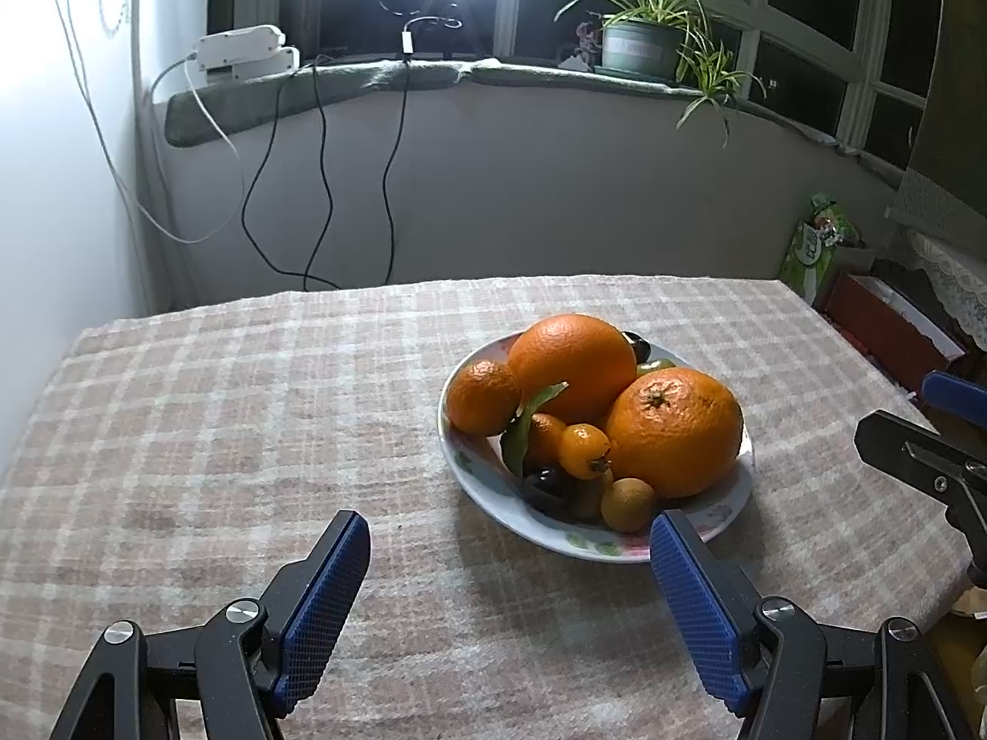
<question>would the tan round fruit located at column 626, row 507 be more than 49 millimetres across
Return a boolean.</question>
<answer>False</answer>
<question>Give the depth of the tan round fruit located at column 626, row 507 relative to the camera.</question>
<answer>Approx. 202 millimetres.</answer>
